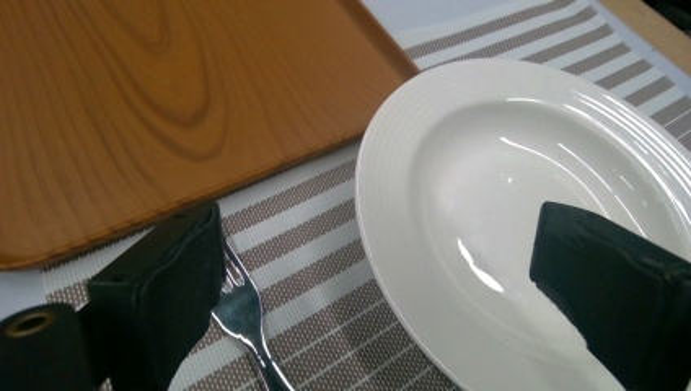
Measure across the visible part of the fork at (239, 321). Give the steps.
Real span ≈ 1.8 cm
Endpoints: (222, 328), (260, 314)
Apparent span = √((260 − 222)² + (328 − 314)²) = 40 px
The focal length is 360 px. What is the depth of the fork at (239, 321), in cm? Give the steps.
Distance = focal length × real span / apparent span = 360 × 1.8 / 40 = 16.2 cm
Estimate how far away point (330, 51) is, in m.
0.257
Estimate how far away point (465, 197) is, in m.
0.211
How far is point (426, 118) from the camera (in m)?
0.204
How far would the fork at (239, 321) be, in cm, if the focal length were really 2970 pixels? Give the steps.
Distance = focal length × real span / apparent span = 2970 × 1.8 / 40 = 133.7 cm
